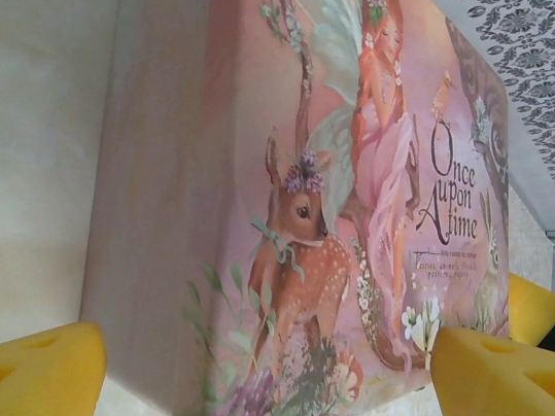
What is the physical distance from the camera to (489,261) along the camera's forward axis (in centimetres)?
24.4

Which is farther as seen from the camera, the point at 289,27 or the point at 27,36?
the point at 27,36

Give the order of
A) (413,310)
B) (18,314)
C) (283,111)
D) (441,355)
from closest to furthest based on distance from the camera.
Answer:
(441,355) → (283,111) → (18,314) → (413,310)

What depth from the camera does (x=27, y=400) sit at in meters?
0.065

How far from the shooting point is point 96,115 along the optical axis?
0.527 ft

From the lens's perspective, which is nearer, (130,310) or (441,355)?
(441,355)

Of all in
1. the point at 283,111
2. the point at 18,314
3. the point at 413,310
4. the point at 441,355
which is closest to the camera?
the point at 441,355

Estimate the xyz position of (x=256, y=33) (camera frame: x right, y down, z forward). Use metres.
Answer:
(-0.006, -0.047, 0.108)

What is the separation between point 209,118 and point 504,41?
1.338 ft

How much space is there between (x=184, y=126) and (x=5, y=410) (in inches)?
3.11

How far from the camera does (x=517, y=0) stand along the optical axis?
0.356 metres

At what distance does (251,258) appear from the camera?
10.5 cm

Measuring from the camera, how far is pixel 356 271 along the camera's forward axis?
0.143 m

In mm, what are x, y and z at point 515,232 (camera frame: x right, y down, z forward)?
(356, 36, 613)

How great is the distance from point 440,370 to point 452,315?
0.401 feet

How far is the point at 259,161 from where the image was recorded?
0.352 feet

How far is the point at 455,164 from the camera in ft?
0.691

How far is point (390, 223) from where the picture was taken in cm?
16.1

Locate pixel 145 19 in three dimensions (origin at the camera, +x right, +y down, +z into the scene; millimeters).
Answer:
(-48, -69, 144)

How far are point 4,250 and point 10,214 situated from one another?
13 millimetres

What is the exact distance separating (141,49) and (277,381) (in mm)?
121

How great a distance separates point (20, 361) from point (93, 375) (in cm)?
2.1

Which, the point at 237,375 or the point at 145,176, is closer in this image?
the point at 237,375
